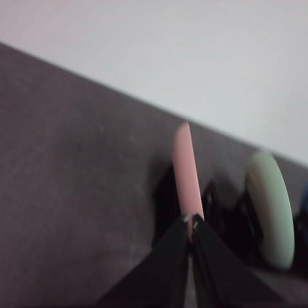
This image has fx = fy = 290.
Robot, is the pink plate at pixel (185, 170) under 40 cm from your finger tips? Write 1 for yes and 0 for no.
=> 1
